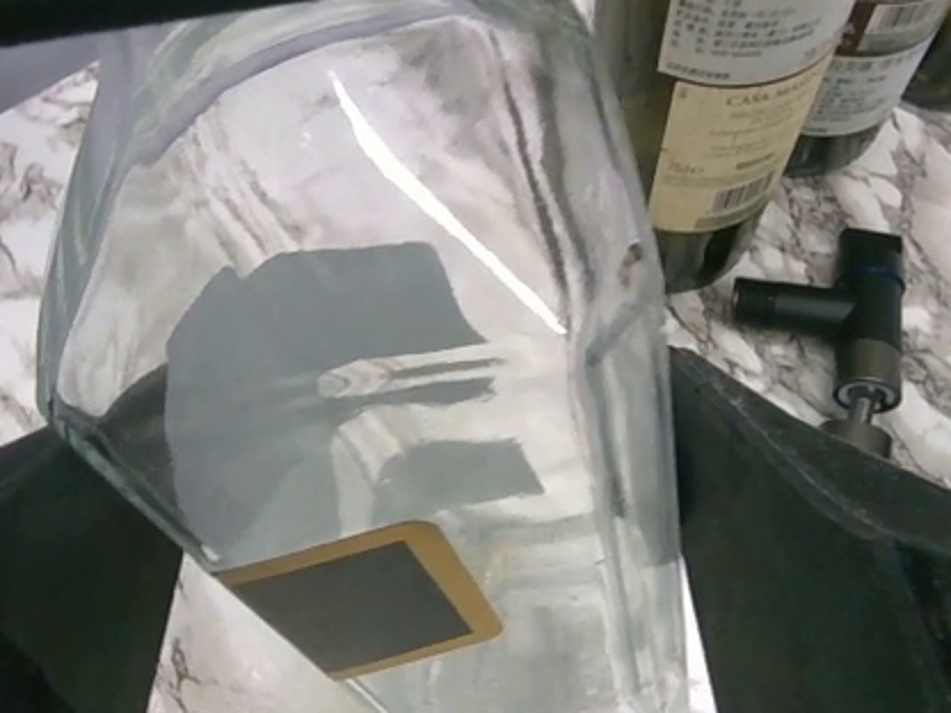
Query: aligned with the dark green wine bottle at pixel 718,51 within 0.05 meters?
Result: No
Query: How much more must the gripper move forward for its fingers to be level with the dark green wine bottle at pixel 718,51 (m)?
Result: 0.118 meters
